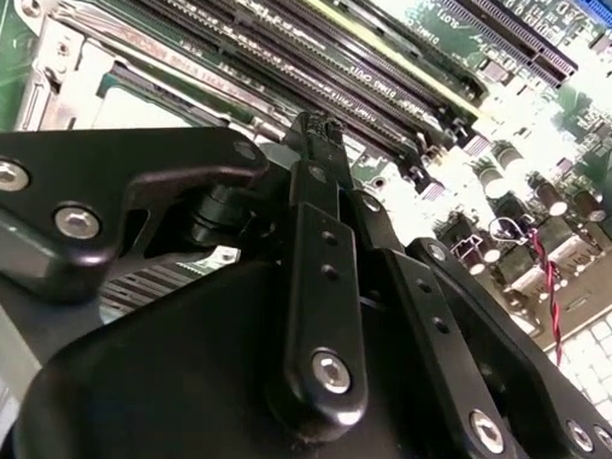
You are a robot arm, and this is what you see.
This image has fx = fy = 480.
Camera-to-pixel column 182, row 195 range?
The camera is 10.6 centimeters from pixel column 182, row 195.

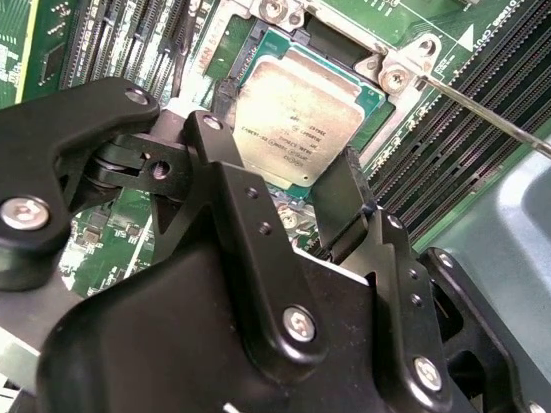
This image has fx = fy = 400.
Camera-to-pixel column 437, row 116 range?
The camera is 14.5 centimeters from pixel column 437, row 116.

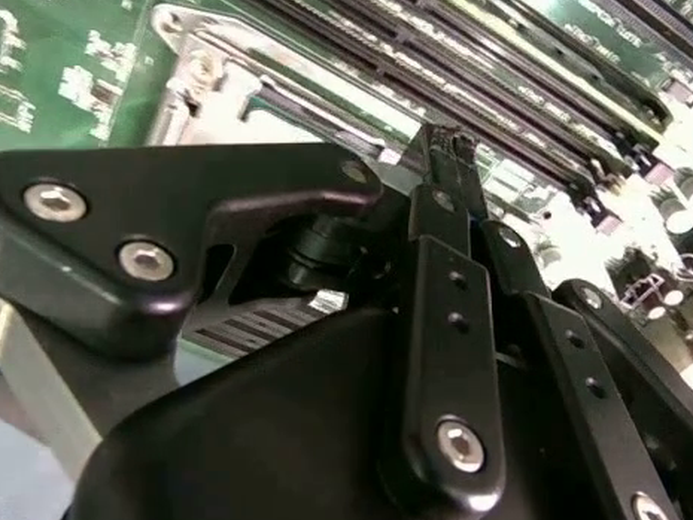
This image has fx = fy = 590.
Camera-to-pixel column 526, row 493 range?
The camera is 7.5 centimeters from pixel column 526, row 493.

